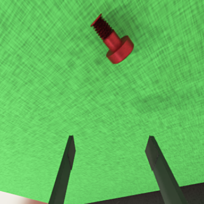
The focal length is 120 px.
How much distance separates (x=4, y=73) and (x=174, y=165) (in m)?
0.336

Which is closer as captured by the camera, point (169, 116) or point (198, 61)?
point (198, 61)

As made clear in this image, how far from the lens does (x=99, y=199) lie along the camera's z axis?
434mm

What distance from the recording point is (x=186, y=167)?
0.264 meters

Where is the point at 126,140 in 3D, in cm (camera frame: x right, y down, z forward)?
(4.0, 6.5, 20.0)

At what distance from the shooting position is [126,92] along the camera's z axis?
0.140 meters

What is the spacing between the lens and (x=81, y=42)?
0.347 feet

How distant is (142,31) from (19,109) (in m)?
0.169

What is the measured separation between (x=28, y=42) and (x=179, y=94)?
0.549 ft

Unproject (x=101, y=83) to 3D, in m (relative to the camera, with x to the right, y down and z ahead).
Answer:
(-0.001, -0.021, 0.132)

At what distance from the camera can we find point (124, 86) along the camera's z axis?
0.135 metres

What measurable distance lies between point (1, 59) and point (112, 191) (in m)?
0.435

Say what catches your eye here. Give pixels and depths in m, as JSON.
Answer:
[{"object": "bolt", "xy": [112, 41], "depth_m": 0.090}]

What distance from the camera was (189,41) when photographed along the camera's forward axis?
0.106 metres

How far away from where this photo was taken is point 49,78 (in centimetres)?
12.8

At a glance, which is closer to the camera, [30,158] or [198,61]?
[198,61]

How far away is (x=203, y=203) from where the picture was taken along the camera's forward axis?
1.141 ft
